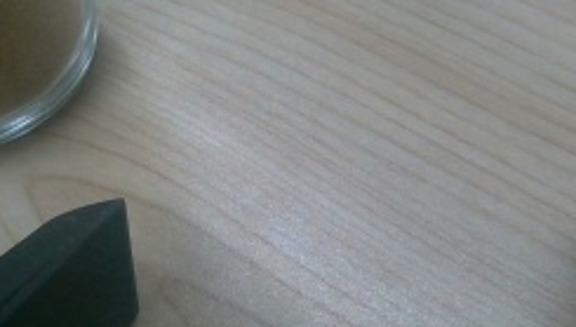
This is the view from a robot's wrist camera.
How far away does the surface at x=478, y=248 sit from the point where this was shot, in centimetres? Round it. 9 cm
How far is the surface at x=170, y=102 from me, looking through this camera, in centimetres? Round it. 11 cm
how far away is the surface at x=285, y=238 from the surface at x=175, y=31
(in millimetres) 56 mm
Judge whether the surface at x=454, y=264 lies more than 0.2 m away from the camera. no
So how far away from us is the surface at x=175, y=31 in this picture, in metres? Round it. 0.12 m
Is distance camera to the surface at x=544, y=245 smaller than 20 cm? yes
